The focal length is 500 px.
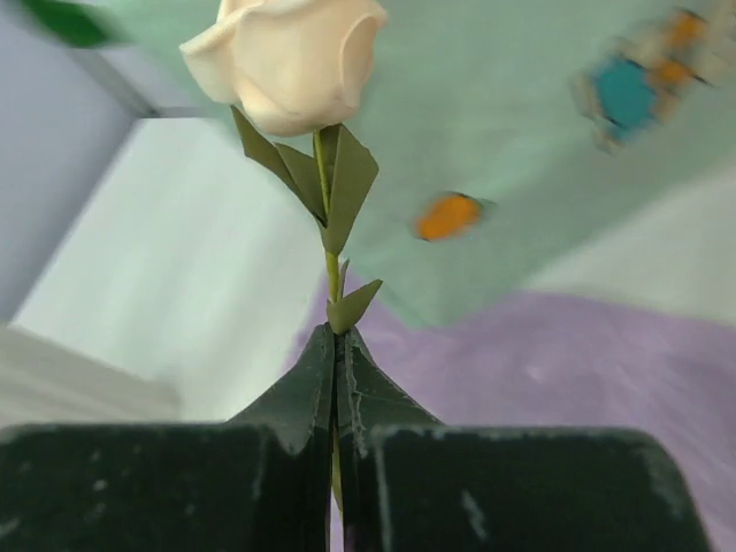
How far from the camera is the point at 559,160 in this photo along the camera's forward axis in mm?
270

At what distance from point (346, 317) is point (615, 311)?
0.970 feet

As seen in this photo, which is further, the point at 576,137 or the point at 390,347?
the point at 390,347

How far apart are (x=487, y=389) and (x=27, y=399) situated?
13.39 inches

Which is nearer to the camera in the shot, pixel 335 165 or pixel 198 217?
pixel 335 165

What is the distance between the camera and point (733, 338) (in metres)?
0.335

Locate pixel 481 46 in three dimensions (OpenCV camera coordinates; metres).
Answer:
(0.045, -0.092, 0.202)

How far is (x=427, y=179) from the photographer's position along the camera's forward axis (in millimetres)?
245

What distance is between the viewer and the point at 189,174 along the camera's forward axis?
0.667 meters

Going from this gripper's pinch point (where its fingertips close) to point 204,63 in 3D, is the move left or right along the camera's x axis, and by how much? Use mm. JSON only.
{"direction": "left", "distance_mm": 27}

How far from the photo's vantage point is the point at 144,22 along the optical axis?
14.4 centimetres

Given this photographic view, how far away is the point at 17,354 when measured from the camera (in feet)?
1.154

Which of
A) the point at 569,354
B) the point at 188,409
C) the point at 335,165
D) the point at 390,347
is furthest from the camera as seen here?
the point at 188,409

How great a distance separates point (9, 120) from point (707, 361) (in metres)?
0.842

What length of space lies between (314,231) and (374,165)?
397mm

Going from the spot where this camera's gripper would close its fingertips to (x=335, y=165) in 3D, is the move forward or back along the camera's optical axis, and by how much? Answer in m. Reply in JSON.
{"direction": "back", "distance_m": 0.022}

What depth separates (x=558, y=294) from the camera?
0.391 metres

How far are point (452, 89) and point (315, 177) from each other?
0.112 m

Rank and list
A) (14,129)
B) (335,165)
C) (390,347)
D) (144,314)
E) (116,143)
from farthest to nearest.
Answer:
(116,143), (14,129), (144,314), (390,347), (335,165)

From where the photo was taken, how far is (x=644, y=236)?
1.277ft

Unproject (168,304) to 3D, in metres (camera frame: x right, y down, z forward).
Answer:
(-0.232, 0.032, 0.563)

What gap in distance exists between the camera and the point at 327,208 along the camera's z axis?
0.425 feet

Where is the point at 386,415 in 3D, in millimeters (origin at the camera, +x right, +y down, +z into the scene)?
(3, 22, 80)

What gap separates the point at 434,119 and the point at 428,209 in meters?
0.054

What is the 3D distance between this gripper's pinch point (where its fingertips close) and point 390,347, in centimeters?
27.3

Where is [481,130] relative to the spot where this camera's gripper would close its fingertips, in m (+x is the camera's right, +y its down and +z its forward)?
(0.063, -0.086, 0.087)

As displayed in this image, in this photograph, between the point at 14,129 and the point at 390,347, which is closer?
the point at 390,347
